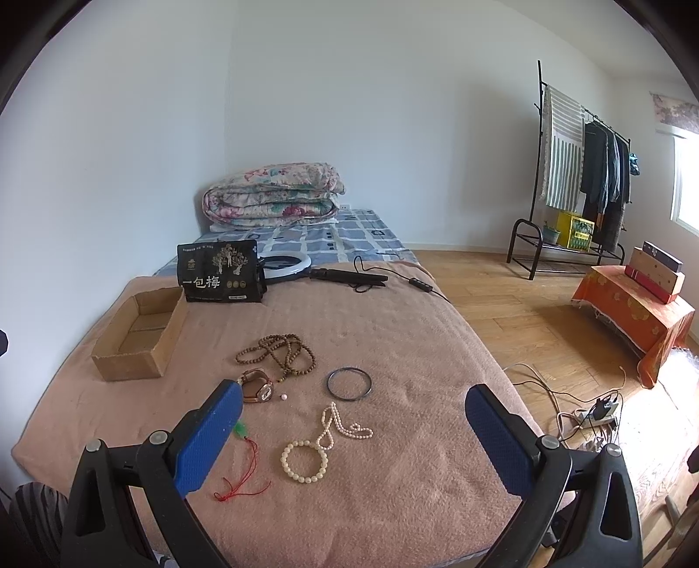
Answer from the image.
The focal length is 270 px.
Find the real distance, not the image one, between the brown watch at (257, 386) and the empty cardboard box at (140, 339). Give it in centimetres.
33
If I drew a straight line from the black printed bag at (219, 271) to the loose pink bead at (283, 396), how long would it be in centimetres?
39
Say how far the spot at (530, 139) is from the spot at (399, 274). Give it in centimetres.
203
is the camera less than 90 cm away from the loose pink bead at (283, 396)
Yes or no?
yes
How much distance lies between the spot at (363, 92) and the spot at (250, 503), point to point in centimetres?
201
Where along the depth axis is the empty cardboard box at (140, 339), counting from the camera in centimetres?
46
